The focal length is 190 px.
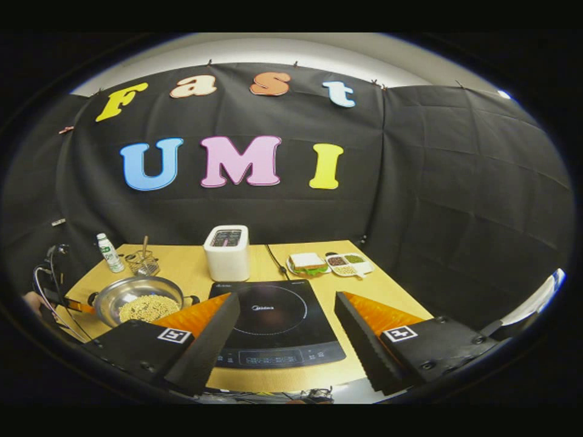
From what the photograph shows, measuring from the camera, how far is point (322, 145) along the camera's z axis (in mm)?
832

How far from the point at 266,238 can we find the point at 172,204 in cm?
53.3

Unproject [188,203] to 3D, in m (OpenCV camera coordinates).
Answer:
(-0.489, -0.094, 0.776)

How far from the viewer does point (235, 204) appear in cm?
84.1

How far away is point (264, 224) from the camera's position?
912 millimetres

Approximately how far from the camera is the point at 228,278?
0.522 meters

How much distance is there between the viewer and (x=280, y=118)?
73.5cm

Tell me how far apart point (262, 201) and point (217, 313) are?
792mm

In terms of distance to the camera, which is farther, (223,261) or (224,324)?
(223,261)

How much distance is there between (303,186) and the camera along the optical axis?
0.888 meters

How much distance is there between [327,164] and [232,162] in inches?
17.83

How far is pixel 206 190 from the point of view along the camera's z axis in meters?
0.780

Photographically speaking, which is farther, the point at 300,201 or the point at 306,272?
the point at 300,201

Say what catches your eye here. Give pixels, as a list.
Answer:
- pot [140,303]
- cooktop [273,319]

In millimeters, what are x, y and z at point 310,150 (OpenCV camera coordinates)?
(94, -374, 831)

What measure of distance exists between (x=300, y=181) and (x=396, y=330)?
2.810ft

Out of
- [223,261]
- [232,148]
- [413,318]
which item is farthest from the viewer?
[232,148]

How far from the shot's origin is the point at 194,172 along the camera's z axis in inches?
28.90
